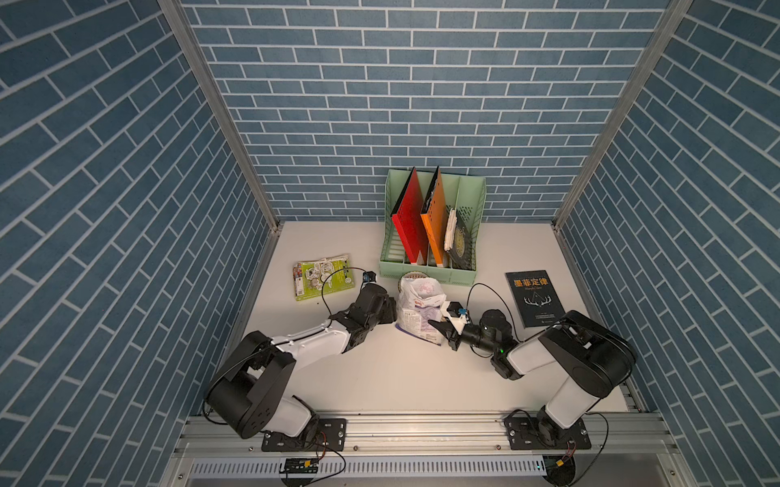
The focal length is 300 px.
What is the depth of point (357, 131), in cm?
96.2
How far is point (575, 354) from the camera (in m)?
0.491
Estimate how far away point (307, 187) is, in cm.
113.4
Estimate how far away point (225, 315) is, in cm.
94.5
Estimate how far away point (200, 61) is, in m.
0.785
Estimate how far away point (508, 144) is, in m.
0.999
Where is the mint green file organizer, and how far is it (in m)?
(467, 192), 1.050 m
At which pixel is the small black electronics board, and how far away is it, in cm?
(305, 464), 72.4 cm
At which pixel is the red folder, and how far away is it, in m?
(409, 223), 0.864 m
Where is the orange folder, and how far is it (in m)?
(435, 224), 0.925 m
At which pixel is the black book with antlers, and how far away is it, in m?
(538, 305), 0.985 m
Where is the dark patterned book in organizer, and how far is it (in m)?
(462, 256), 0.995 m
